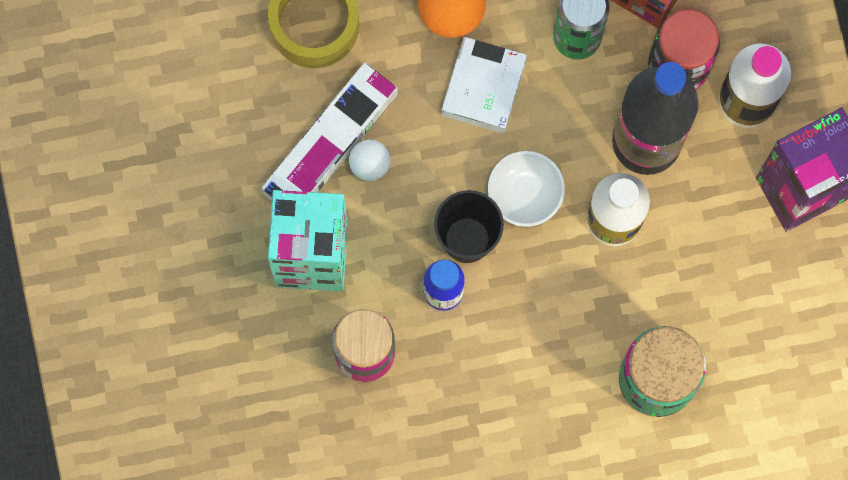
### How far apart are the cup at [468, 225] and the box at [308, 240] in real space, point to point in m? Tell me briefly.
That's roughly 0.25 m.

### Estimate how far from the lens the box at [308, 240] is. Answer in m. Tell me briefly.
The camera is 3.01 m from the box at [308, 240].

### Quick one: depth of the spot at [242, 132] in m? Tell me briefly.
Looks like 3.22 m.

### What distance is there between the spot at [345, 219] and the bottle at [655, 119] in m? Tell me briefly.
Somewhere around 0.35 m.

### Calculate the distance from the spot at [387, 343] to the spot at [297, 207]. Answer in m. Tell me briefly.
About 0.17 m.

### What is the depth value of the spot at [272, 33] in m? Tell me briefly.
3.19 m, roughly.

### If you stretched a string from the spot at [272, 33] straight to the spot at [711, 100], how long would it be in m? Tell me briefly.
Estimated: 0.48 m.

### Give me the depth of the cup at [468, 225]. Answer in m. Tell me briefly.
Roughly 3.20 m from the viewpoint.

